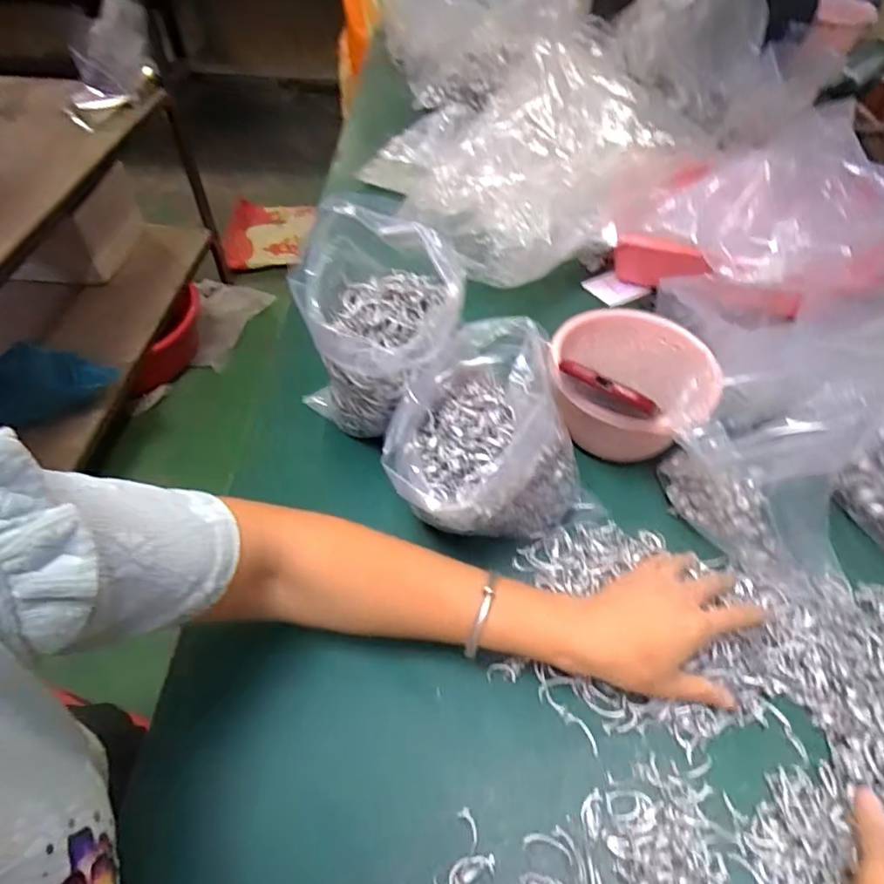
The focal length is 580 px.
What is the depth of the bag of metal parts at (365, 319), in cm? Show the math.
Edge pixels: (365, 206), (365, 439)
True span ≈ 19.9 cm
Span in the image = 439 − 206 = 233 px
Depth = focal length × true span ÷ span in the image = 580 × 19.9 ÷ 233 = 49.5 cm
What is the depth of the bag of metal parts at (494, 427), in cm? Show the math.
Edge pixels: (495, 317), (495, 538)
True span ≈ 17.7 cm
Span in the image = 538 − 317 = 221 px
Depth = focal length × true span ÷ span in the image = 580 × 17.7 ÷ 221 = 46.5 cm
